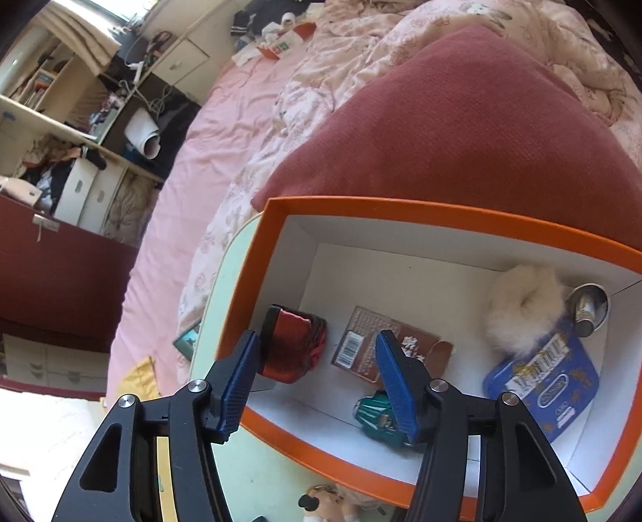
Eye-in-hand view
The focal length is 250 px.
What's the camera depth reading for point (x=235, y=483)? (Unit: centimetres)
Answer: ~16.7 cm.
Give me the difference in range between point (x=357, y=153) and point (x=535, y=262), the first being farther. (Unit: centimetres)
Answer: ~9.2 cm.
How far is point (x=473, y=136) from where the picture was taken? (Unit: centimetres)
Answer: ~13.9 cm.
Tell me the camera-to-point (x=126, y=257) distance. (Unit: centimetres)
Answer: ~121.0 cm.
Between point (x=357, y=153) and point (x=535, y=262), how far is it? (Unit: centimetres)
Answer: ~15.4 cm.
